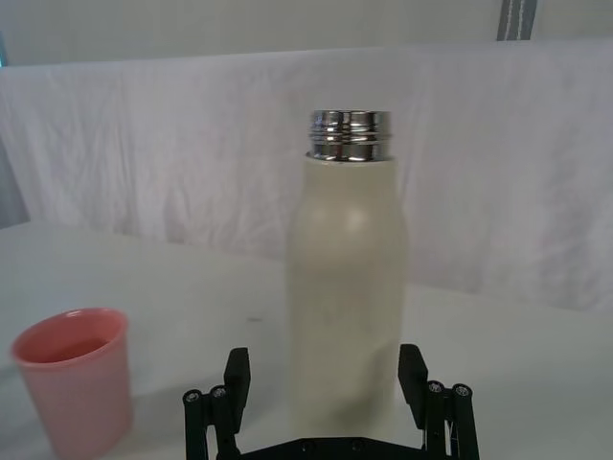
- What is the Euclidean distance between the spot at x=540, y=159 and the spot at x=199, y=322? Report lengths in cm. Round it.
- Around 45 cm
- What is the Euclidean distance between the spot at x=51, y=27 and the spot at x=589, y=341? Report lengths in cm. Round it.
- Around 134 cm
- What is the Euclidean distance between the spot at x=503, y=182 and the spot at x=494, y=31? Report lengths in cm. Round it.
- Around 32 cm
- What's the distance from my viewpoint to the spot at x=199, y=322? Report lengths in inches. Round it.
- Around 17 in
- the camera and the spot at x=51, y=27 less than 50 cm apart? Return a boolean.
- False
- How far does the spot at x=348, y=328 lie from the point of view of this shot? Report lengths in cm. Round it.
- Around 19 cm
